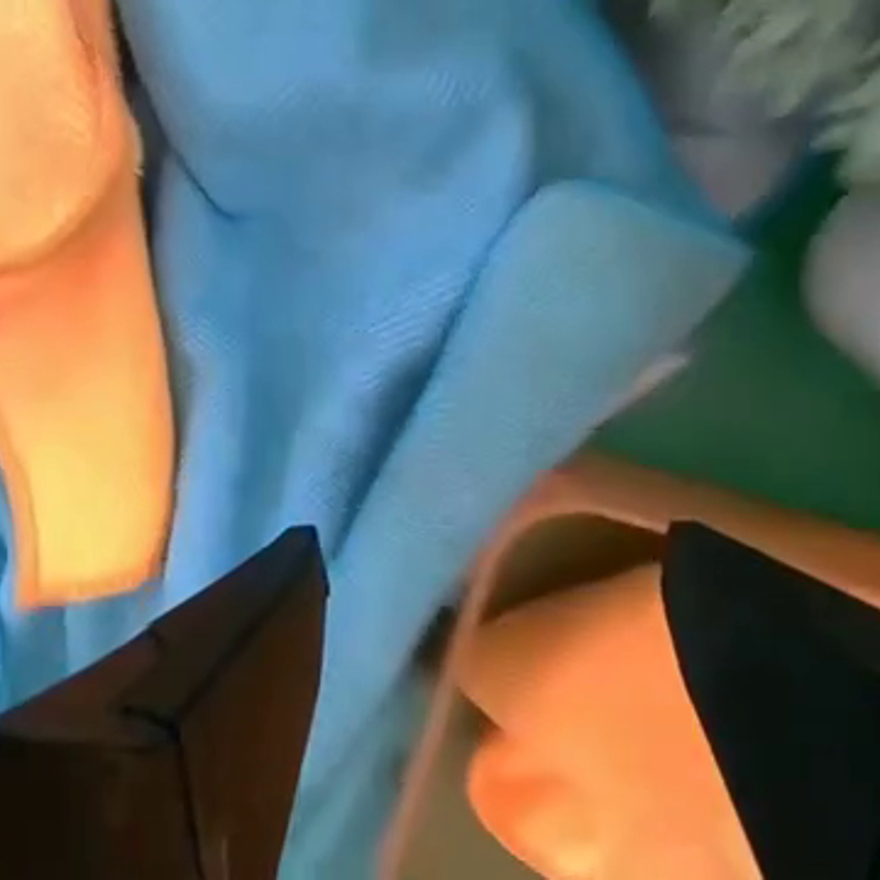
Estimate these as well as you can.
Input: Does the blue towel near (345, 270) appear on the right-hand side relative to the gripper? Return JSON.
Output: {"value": false}
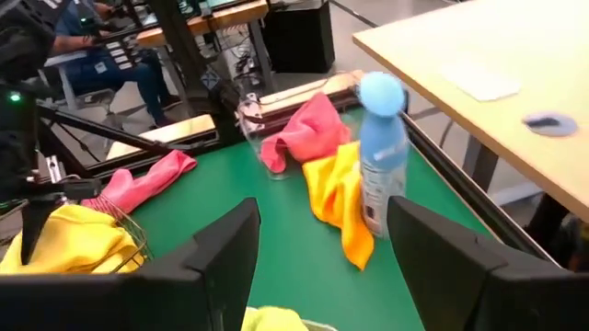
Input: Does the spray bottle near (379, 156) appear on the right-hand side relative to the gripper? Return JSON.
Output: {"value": true}
